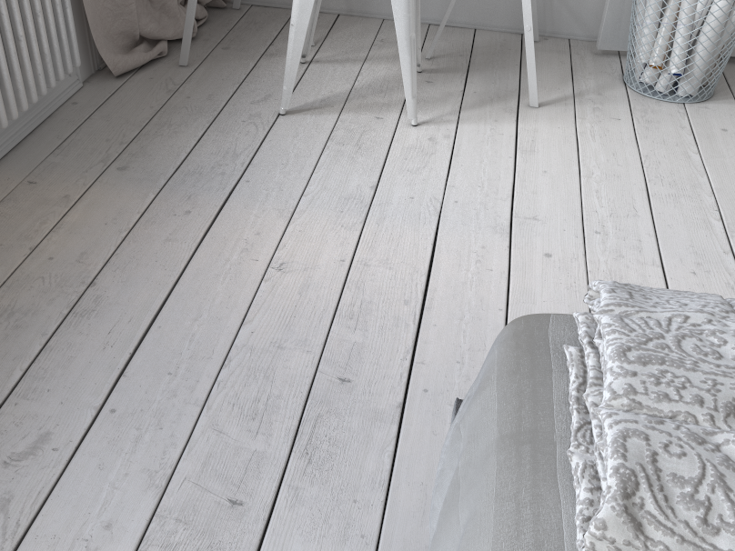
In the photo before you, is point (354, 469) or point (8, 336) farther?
point (8, 336)

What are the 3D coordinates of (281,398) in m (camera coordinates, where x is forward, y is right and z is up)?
(1.46, -0.15, -0.22)

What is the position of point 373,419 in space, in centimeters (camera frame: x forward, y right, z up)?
(143, 1, -25)

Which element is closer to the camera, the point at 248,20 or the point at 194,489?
the point at 194,489

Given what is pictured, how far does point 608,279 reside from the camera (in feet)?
5.88

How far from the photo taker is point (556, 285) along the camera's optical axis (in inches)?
69.6

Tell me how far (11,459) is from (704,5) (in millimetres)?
2147

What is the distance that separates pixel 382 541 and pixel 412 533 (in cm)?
5

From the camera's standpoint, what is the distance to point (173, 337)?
1.58 m

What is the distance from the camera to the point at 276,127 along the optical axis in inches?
90.2

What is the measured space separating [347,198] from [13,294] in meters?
0.79

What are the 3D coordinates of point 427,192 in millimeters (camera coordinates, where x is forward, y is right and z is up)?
(2051, 154, 213)

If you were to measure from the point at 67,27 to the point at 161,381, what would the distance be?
117 centimetres

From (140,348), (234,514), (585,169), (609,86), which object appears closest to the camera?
(234,514)

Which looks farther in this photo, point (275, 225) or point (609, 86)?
point (609, 86)

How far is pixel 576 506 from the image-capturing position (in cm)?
65

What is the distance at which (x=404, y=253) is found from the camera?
1.83 metres

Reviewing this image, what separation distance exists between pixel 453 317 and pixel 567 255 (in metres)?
0.37

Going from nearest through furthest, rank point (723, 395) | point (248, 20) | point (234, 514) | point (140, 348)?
point (723, 395) < point (234, 514) < point (140, 348) < point (248, 20)

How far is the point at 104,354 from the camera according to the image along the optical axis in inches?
60.4

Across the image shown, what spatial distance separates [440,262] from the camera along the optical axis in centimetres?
182

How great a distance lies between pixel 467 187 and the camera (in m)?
2.08

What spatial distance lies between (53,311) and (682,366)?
129 cm
